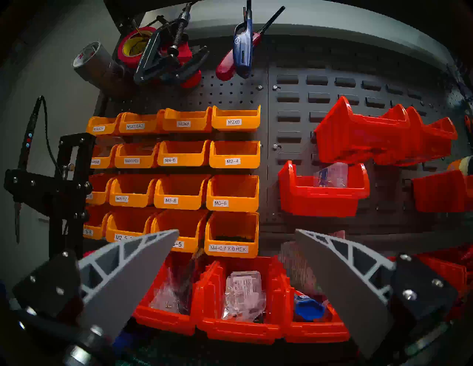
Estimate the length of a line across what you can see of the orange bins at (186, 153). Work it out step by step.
True size ≈ 9.7 cm
Opposite edges: (158, 154), (208, 153)
Apparent size = sqrt((208 - 158)^2 + (154 - 153)^2) = 50 px
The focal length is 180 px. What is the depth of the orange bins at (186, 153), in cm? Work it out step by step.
Depth = focal length * true size / apparent size = 180 * 9.7 / 50 = 34.9 cm
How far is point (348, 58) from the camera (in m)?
0.405
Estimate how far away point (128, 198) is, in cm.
33.0
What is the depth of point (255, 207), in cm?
30.2
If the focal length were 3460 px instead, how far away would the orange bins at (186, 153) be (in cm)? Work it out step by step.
Depth = focal length * true size / apparent size = 3460 * 9.7 / 50 = 671.2 cm
